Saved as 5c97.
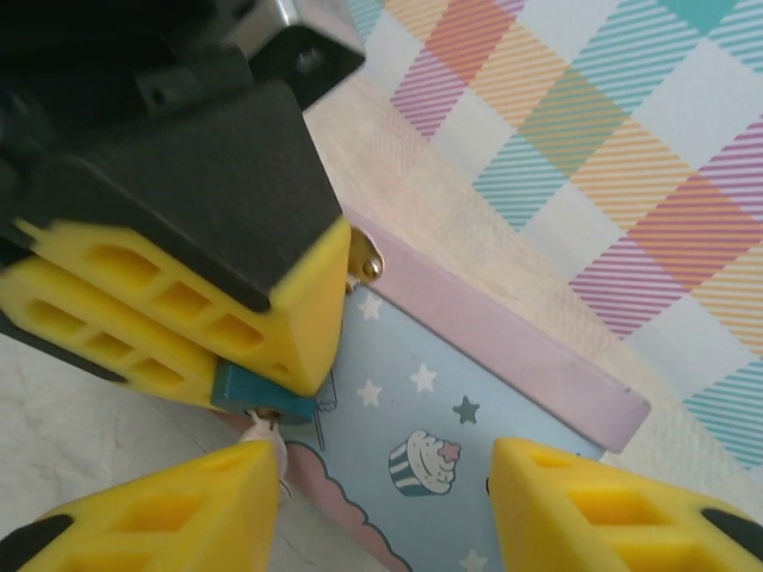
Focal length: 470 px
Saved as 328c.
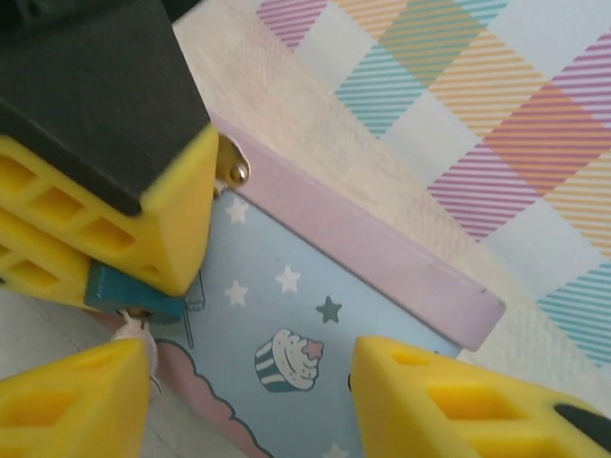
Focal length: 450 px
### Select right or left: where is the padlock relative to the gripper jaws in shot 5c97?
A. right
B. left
B

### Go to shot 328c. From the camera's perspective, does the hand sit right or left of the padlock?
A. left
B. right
B

